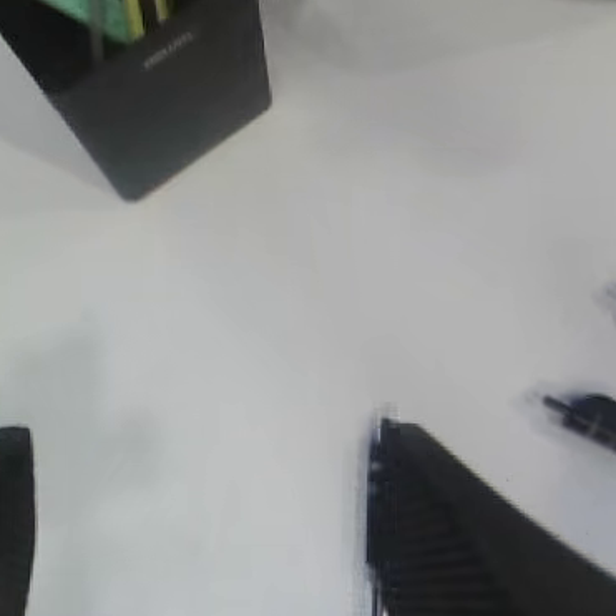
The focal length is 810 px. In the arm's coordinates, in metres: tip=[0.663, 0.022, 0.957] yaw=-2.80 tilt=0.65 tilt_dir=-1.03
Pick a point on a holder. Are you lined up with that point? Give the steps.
Holder: at (156, 63)
Where the gripper would land if lowered straight down: (271, 489)
Error right in the image ≈ -0.028 m
Error up in the image ≈ 0.126 m
Image right, in the arm's axes = (cos(yaw), sin(yaw)) = (cos(-2.80), sin(-2.80)) = (-0.942, -0.335)
Image up, in the arm's axes = (-sin(yaw), cos(yaw)) = (0.335, -0.942)
Move = error right × image right + error up × image up = -0.028 × (-0.942, -0.335) + 0.126 × (0.335, -0.942) = (0.069, -0.109) m
Target = tip + move = (0.663, 0.022) + (0.069, -0.109) = (0.732, -0.087) m
Length of the move = √(0.069² + (-0.109)²) = 0.129 m
Lined up (within 0.02 m)? 0.129 ≥ 0.02, so no
